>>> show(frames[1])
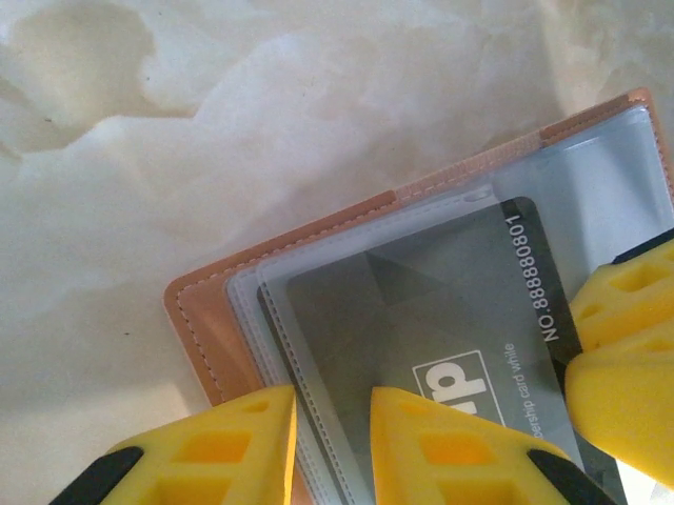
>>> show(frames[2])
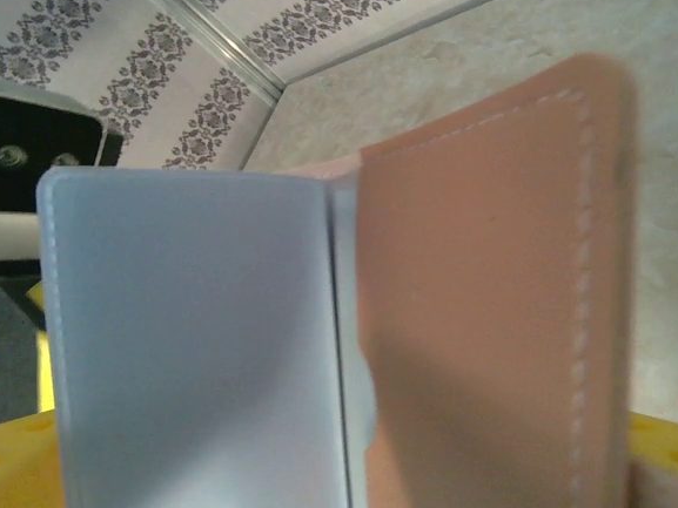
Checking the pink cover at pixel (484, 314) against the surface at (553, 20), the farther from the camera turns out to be the surface at (553, 20).
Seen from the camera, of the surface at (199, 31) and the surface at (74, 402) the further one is the surface at (199, 31).
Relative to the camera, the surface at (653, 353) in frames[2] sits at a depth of 259 mm.
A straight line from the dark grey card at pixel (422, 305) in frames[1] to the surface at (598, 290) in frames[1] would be 42 mm long.
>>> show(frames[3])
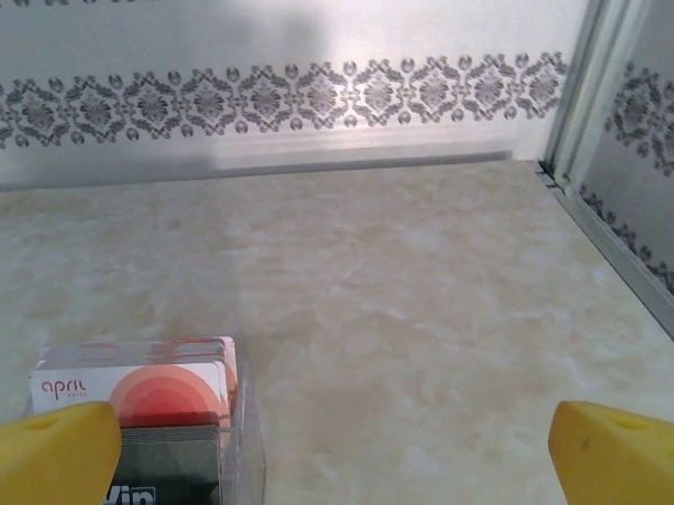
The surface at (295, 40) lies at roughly 428 mm from the camera.
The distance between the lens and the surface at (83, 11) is 398 mm.
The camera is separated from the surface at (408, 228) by 401 mm.
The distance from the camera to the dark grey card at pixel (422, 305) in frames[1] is 89 mm.
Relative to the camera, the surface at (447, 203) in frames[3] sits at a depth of 430 mm.
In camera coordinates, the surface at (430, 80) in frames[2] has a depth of 541 mm.
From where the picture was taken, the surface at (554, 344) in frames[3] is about 295 mm away.
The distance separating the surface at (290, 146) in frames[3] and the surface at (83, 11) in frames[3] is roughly 228 mm.
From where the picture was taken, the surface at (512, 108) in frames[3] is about 489 mm away.
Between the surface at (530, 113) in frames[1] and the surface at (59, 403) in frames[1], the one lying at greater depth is the surface at (530, 113) in frames[1].
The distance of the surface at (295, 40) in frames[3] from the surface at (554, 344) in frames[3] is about 353 mm.
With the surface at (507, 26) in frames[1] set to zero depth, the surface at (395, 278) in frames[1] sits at -40 mm.
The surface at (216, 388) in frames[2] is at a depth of 81 mm.
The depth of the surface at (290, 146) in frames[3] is 496 mm.
